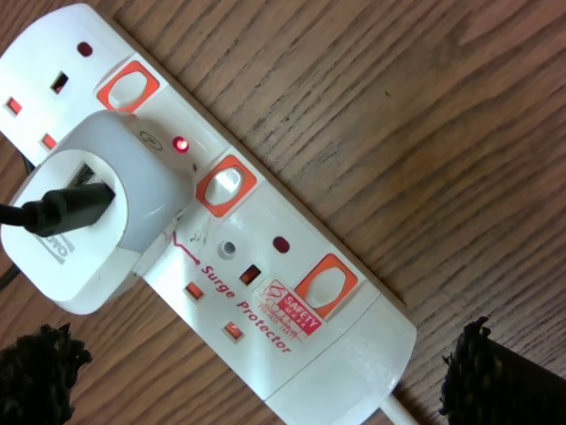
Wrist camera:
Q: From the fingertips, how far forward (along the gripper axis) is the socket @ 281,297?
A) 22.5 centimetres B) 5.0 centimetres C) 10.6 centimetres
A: B
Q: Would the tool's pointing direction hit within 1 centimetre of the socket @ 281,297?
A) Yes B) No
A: B
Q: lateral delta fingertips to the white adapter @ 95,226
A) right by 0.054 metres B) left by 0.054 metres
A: B
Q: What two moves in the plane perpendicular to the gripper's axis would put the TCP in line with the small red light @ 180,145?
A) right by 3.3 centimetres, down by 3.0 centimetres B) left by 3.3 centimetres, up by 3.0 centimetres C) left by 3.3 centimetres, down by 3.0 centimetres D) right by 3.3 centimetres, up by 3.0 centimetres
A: B
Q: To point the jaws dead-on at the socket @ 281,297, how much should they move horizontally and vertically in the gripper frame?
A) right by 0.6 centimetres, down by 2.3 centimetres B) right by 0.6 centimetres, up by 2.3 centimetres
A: A
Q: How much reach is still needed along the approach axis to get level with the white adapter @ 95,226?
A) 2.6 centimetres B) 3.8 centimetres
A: B
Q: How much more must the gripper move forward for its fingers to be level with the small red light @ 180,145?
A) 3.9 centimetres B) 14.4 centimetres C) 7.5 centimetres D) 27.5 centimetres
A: C
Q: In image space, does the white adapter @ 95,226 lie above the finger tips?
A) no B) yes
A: B
